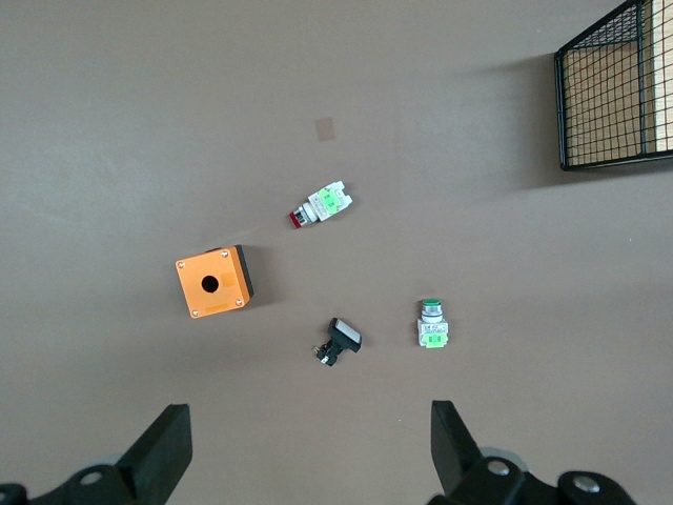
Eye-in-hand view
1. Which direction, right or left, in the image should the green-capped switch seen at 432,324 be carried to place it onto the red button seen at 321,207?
left
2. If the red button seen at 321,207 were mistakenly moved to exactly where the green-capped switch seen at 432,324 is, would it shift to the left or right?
right
